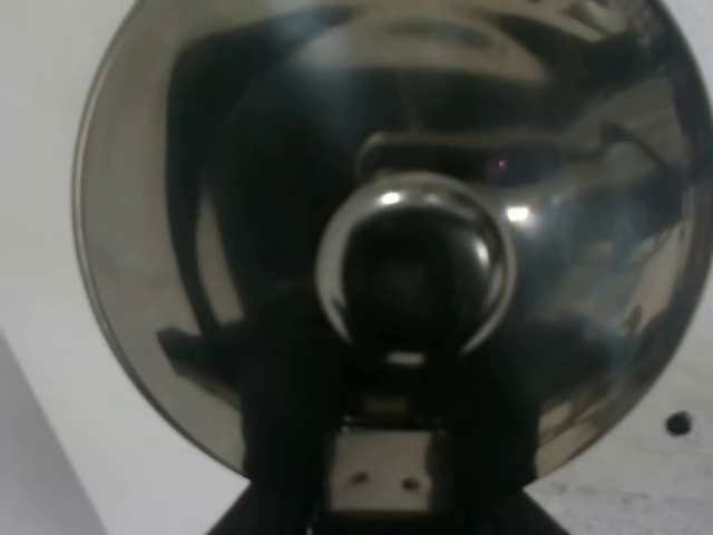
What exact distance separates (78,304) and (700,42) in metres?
0.31

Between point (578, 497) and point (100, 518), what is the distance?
326 mm

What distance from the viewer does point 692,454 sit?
0.22 m

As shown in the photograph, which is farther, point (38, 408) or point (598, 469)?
point (38, 408)

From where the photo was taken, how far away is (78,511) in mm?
427

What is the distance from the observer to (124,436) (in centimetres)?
39.6

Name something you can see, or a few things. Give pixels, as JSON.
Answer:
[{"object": "stainless steel teapot", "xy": [379, 222]}]

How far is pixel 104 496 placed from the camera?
1.394ft

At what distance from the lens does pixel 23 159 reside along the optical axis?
338mm

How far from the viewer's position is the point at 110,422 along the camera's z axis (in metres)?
0.40

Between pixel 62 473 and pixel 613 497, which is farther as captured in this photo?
pixel 62 473

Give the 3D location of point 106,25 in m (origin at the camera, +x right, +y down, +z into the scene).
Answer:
(-0.099, -0.094, 0.271)

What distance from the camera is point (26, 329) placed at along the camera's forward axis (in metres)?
0.40

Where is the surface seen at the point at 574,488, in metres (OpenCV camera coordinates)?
(0.081, 0.083, 0.254)

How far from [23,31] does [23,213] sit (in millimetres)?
99

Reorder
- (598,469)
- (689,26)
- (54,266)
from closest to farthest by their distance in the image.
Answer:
(689,26) → (598,469) → (54,266)

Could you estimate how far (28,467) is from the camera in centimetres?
42.7

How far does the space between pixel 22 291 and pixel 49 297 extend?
0.070 feet
